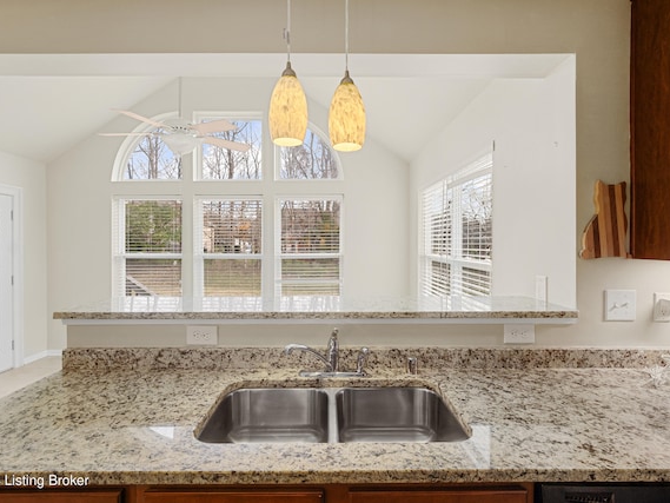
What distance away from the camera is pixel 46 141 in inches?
185

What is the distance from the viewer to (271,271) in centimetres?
524

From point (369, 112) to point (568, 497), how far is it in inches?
151

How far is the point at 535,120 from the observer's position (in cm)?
202

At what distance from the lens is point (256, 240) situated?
5.28 metres

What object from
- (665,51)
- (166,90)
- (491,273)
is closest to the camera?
(665,51)

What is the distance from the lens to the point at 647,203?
5.06 feet

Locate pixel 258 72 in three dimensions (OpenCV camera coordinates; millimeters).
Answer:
(-335, -784, 1881)

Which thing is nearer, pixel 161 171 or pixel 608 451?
pixel 608 451

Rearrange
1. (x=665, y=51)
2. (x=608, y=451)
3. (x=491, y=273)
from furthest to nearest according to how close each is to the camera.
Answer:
(x=491, y=273), (x=665, y=51), (x=608, y=451)

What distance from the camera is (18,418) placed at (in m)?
1.14

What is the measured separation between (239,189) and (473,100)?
3.11 metres

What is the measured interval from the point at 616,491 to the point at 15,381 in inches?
203

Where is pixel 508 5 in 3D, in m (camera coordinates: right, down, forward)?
(0.68, -0.97, 1.70)

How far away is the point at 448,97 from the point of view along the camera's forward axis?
3.12m

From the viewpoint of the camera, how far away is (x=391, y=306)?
5.72 ft

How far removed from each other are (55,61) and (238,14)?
2.53 ft

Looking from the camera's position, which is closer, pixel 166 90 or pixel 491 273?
pixel 491 273

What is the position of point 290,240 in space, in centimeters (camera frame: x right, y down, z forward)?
(-55, -13, 531)

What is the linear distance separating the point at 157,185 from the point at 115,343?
13.0 ft

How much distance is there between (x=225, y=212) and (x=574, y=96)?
4.24m

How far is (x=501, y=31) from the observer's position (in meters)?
1.70
